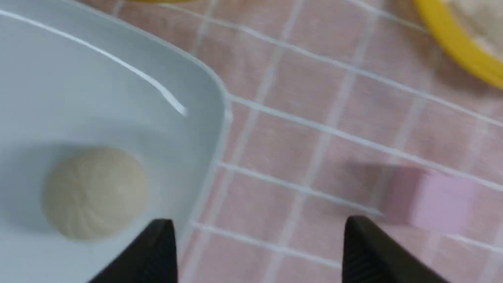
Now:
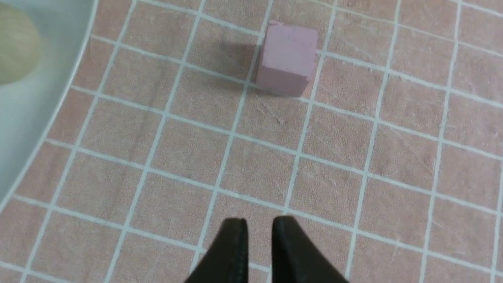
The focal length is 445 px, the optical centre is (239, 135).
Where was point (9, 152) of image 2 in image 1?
out of view
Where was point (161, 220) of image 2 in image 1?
out of view
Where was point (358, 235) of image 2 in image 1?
out of view
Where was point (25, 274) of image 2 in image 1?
out of view
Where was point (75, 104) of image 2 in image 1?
[187, 249]
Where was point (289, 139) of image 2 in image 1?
out of view
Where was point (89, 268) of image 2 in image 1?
out of view
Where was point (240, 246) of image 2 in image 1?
on the gripper
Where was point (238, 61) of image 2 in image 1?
[372, 190]
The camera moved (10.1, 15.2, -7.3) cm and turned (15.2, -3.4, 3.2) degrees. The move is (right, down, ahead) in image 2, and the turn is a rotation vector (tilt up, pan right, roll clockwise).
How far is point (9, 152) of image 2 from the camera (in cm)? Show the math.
Same point in image 1: out of view, so can't triangulate
Depth ≈ 28.3 cm
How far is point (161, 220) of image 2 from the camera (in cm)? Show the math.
Same point in image 1: out of view, so can't triangulate
Depth ≈ 28.5 cm
